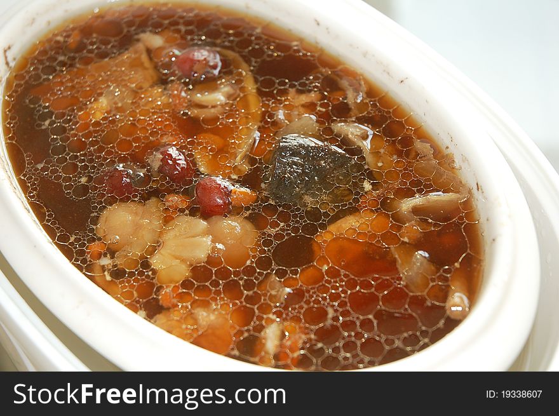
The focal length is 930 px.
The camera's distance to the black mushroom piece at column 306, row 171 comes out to thirty-seven centimetres.
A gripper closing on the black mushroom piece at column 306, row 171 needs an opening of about three centimetres.
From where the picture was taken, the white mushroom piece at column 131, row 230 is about thirty-six centimetres away.
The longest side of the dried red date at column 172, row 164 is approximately two centimetres.
